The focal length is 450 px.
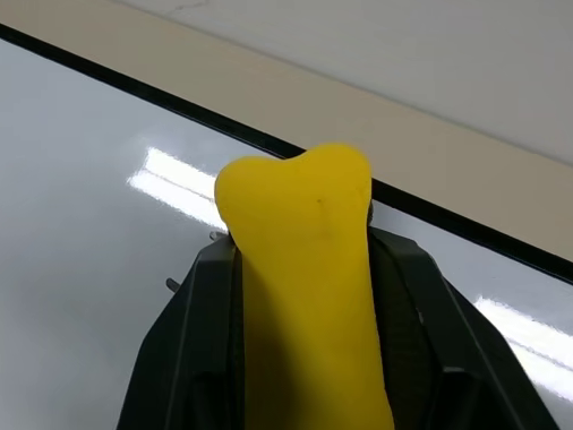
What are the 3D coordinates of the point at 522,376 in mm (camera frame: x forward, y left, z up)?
(64, -33, -23)

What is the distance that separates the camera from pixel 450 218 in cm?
11.0

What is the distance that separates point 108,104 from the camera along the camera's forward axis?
0.417 ft

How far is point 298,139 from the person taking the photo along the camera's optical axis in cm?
12.7

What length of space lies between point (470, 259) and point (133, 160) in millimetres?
92

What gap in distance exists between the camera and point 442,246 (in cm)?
10.8

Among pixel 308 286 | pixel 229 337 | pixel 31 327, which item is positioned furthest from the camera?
pixel 31 327

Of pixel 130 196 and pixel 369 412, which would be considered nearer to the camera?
pixel 369 412

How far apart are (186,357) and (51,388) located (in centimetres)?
7.2

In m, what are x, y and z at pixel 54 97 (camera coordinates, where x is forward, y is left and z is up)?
(0.130, 0.070, 0.036)

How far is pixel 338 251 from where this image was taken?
8.7 cm

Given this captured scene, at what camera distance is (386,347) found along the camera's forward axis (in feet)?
0.273

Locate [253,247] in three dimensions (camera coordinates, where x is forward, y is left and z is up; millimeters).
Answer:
(90, 7, -7)

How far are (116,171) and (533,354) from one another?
0.375 ft

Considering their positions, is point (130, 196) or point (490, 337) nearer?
point (490, 337)

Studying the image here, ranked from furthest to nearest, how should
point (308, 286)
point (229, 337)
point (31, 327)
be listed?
point (31, 327) → point (308, 286) → point (229, 337)

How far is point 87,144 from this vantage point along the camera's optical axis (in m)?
0.126

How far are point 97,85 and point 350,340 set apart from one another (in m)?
0.102

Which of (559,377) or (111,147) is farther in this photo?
(111,147)

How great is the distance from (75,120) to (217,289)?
84mm

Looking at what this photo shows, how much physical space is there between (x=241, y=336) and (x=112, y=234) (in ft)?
0.190

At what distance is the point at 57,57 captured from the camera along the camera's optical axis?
13.3 centimetres

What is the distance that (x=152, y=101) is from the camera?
12.6 cm
